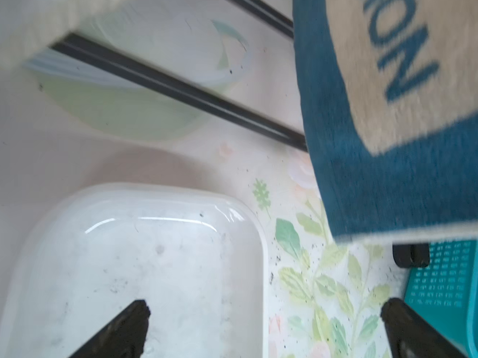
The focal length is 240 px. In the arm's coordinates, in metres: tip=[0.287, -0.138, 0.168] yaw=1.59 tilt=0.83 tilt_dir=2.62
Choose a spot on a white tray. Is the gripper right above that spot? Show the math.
White tray: pixel (167, 245)
Going straight down, the gripper lands at: (186, 266)
Gap right in the picture ~ -0.019 m
Gap up in the picture ~ 0.019 m
Picture right, in the arm's axes = (cos(yaw), sin(yaw)) = (cos(1.59), sin(1.59)) = (-0.019, 1.000)
Picture up, in the arm's axes = (-sin(yaw), cos(yaw)) = (-1.000, -0.019)
Move = gap right * picture right + gap up * picture up = -0.019 * (-0.019, 1.000) + 0.019 * (-1.000, -0.019) = (-0.019, -0.019) m
Target = tip + move = (0.287, -0.138) + (-0.019, -0.019) = (0.268, -0.157) m
Length of the move = sqrt((-0.019)**2 + (-0.019)**2) = 0.027 m
Lined up (within 0.02 m)? 0.027 >= 0.02, so no
